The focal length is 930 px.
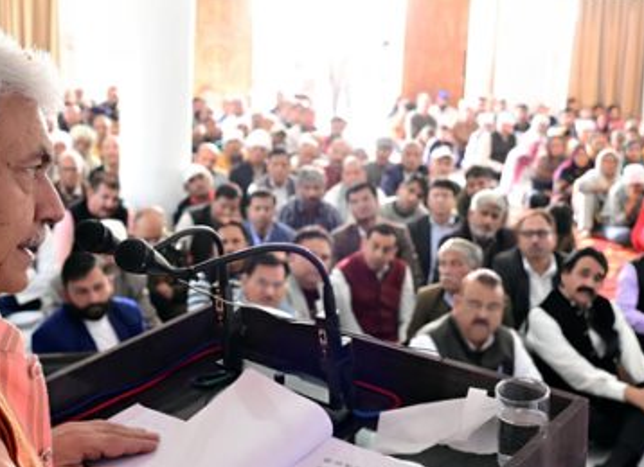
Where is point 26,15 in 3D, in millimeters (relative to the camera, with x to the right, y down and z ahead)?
(-3513, -2596, 11143)

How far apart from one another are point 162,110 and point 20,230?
484cm

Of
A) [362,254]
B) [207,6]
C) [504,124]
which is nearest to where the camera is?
[362,254]

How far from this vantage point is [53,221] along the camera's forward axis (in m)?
0.92

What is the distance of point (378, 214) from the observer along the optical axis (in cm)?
543

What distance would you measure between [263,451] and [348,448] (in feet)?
0.35

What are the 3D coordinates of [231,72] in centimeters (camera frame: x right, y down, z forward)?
(-121, -216, 1248)

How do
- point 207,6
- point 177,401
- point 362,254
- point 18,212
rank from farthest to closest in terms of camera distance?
1. point 207,6
2. point 362,254
3. point 177,401
4. point 18,212

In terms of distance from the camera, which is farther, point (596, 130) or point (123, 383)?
point (596, 130)

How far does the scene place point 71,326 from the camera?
11.3 feet

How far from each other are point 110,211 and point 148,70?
0.88 m

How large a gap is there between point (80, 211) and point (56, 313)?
203cm

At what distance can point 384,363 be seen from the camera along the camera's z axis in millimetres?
1262

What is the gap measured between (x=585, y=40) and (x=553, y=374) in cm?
994

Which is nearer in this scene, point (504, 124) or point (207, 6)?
point (504, 124)

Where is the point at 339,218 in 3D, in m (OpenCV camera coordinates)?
(0.11, -0.10, 5.91)

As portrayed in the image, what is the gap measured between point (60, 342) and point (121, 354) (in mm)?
2276

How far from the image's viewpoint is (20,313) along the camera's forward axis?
407 cm

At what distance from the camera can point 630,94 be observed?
43.1 feet

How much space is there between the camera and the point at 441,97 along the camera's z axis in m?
12.5

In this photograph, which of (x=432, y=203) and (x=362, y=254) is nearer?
(x=362, y=254)

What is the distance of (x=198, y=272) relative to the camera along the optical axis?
1.16 m

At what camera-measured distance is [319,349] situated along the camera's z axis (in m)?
1.24
